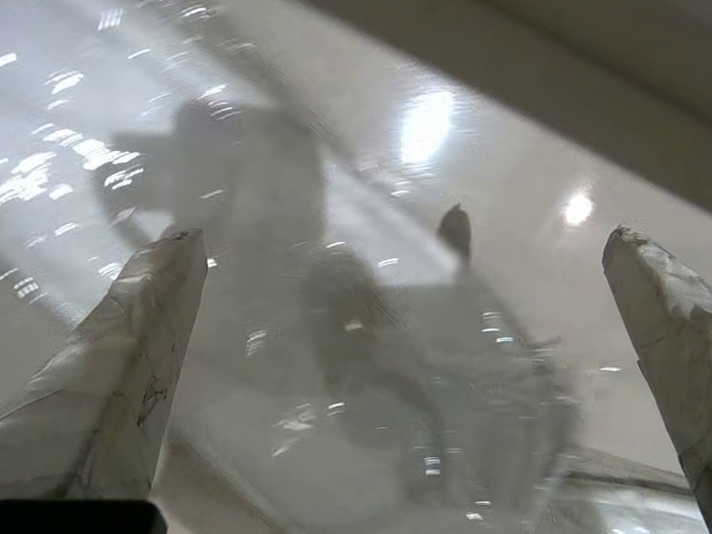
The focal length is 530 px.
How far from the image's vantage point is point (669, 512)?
21.8 centimetres

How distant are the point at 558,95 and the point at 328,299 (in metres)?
0.111

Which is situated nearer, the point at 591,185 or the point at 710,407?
the point at 710,407

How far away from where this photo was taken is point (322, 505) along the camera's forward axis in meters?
0.205

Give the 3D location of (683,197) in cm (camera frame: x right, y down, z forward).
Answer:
(12.9, -2.7, 20.3)

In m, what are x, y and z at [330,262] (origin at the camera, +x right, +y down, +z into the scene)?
(-0.009, -0.001, 0.191)

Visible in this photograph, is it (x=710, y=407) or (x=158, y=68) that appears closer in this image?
(x=710, y=407)

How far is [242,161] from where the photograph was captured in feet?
0.599

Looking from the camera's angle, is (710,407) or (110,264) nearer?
(710,407)

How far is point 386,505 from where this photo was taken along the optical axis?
206mm

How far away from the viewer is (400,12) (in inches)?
6.79

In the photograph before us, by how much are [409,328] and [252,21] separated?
0.386 feet

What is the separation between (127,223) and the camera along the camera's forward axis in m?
0.184

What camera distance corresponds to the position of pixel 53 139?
0.176m

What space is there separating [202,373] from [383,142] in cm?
10.7

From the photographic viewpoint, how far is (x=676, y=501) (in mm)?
221

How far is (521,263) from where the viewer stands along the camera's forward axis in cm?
20.2

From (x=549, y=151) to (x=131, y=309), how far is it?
159 millimetres

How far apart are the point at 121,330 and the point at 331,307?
112 millimetres

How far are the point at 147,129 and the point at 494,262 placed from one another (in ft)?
0.439

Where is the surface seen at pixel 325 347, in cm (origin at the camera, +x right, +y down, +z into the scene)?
(-1.1, 3.0, 19.4)
